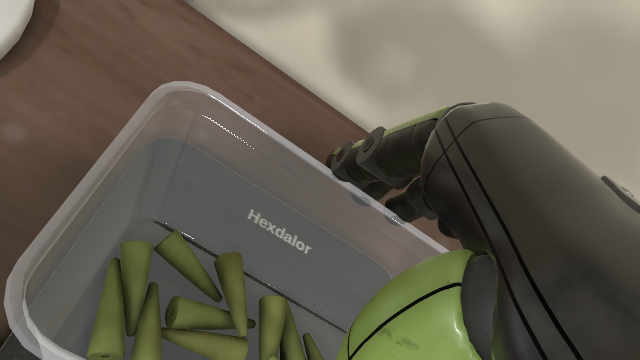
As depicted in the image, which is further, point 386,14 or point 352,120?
point 352,120

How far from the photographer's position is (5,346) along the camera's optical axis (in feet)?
0.640

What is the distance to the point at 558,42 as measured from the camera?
0.312m

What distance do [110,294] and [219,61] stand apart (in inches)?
7.32

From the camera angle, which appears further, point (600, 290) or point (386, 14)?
point (386, 14)

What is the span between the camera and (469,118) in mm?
127

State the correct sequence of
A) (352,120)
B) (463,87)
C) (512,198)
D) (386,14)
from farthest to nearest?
(352,120) → (463,87) → (386,14) → (512,198)

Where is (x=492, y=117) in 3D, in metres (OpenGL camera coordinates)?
(0.041, 0.015, -0.126)

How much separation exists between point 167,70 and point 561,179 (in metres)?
0.269

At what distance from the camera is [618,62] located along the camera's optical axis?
0.312m

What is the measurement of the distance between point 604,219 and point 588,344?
0.080 feet

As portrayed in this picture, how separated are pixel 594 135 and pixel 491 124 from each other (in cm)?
27.3

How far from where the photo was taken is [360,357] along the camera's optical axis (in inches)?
4.15

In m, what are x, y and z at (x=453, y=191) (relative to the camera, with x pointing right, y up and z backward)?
(0.030, -0.003, -0.116)

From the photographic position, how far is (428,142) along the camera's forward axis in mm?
137

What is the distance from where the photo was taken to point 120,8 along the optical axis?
0.323 meters

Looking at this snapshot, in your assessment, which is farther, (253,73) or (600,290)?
(253,73)

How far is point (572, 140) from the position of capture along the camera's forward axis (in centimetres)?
36.0

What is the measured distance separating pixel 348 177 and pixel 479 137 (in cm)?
9.1

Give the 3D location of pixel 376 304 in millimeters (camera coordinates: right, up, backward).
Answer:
(12, -25, -107)

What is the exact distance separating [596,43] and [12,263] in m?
0.326

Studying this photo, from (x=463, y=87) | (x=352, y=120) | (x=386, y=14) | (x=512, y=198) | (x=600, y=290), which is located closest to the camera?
(x=600, y=290)

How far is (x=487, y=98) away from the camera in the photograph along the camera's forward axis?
354mm
